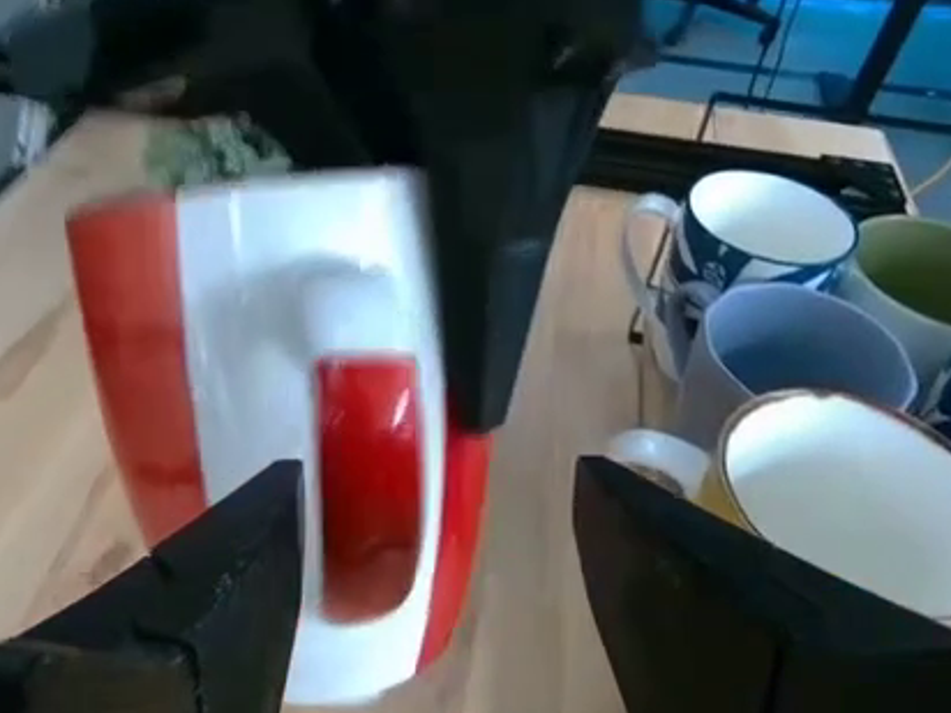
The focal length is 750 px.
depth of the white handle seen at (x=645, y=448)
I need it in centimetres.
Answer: Around 28 centimetres.
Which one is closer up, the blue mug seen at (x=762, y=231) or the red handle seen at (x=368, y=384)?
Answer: The red handle is the nearer one.
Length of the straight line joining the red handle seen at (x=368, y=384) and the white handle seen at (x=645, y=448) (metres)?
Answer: They're about 0.21 metres apart.
